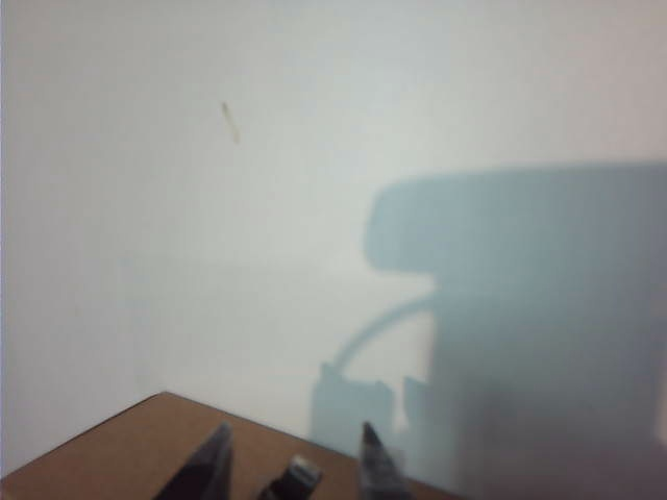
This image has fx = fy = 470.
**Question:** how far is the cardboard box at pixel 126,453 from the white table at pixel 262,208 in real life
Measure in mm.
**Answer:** 88

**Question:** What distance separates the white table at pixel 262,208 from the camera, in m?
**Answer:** 0.152

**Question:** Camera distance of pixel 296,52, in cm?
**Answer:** 13.4

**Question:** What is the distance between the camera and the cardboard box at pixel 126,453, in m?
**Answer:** 0.150

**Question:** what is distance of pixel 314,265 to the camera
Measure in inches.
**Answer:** 5.7

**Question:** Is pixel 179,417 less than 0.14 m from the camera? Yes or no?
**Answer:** no

